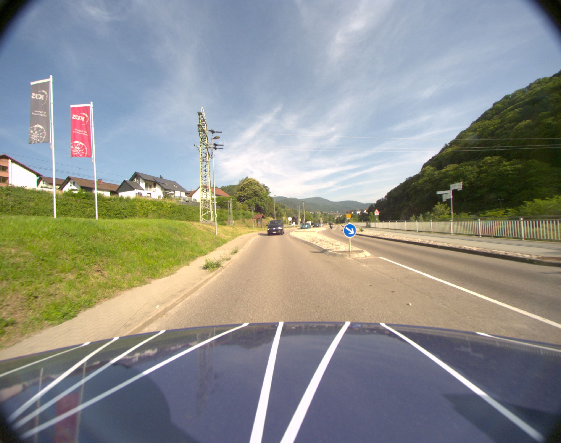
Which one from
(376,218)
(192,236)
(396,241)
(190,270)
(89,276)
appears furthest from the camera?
(376,218)

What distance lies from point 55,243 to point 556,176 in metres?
137

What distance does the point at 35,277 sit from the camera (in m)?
3.76

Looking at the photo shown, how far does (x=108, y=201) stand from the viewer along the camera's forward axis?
32.6 meters

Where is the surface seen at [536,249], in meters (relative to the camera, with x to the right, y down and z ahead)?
(9.96, 1.02, 7.70)

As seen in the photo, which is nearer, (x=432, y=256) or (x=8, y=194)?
(x=432, y=256)

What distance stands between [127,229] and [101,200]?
30.9 metres

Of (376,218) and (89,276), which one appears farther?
(376,218)

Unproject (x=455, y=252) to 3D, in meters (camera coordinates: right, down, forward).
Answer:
(7.83, 1.30, 8.88)

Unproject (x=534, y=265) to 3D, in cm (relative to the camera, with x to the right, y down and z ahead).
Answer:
(783, 128, 610)

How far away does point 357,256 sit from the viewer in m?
8.16

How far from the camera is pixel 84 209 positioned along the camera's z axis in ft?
87.4

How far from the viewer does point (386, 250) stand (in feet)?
33.2

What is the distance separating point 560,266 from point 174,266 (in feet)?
38.9

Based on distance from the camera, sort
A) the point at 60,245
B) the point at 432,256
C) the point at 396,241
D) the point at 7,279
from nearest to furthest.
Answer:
the point at 7,279 → the point at 60,245 → the point at 432,256 → the point at 396,241

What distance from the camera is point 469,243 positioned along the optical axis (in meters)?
10.6

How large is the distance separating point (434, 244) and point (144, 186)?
63.2 meters

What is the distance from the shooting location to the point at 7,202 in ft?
67.8

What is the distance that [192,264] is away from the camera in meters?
7.92

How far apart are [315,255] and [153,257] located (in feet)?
21.2

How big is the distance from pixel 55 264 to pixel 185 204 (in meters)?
48.1

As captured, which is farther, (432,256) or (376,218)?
(376,218)

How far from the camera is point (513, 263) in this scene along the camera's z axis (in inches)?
257
